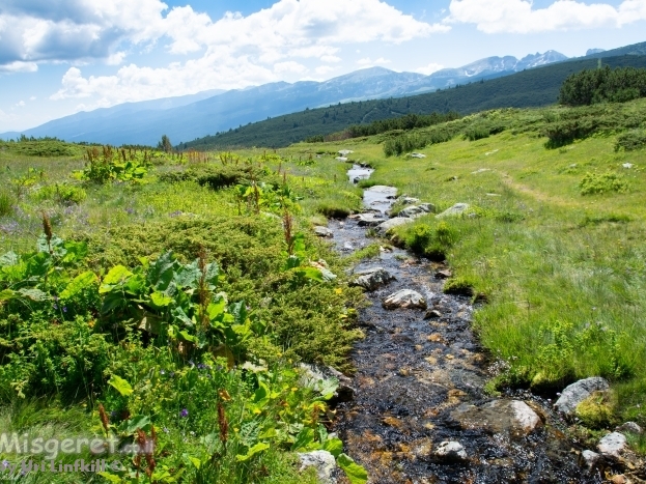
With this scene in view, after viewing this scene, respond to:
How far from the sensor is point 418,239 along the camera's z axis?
13.0m

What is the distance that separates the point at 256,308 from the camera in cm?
700

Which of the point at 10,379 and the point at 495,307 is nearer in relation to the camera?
the point at 10,379

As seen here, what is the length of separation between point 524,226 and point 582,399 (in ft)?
27.6

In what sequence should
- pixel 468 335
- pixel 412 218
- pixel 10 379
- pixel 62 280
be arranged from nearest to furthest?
1. pixel 10 379
2. pixel 62 280
3. pixel 468 335
4. pixel 412 218

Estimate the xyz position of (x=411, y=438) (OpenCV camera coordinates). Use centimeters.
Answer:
(110, 246, 529)

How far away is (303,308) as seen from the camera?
761 centimetres

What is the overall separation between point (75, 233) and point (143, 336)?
436 cm

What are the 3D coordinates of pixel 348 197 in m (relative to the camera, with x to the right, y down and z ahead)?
(1.24, -2.12, 20.23)

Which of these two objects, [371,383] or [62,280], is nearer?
[62,280]

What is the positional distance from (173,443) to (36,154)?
45.6m

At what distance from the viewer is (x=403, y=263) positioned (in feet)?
38.9

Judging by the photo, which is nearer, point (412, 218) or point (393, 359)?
point (393, 359)

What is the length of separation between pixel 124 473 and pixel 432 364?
16.0ft

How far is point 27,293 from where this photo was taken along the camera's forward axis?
5035 mm

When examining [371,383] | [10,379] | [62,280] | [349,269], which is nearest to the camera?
[10,379]

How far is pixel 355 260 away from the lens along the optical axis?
11.8 meters

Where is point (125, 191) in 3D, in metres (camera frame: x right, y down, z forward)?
(-6.82, -1.76, 15.05)

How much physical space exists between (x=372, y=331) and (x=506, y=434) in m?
3.27

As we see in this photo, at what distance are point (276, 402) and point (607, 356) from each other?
4.72m

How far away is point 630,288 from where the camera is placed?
25.3 feet

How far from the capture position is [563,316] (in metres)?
7.19

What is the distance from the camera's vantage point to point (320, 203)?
18077mm
